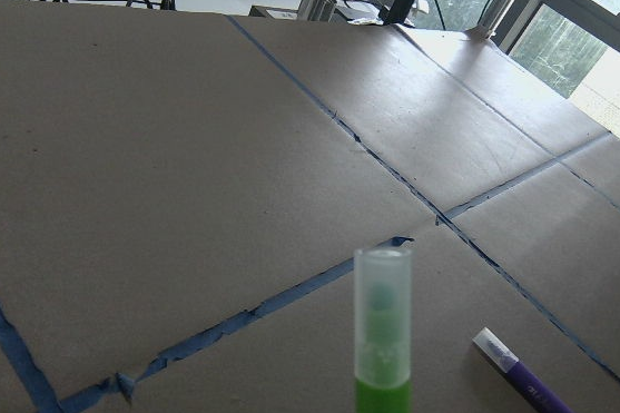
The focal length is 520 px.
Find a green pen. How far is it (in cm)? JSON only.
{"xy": [382, 269], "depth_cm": 14.4}
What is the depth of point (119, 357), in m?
0.282
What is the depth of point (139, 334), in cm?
29.7
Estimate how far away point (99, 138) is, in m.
0.404
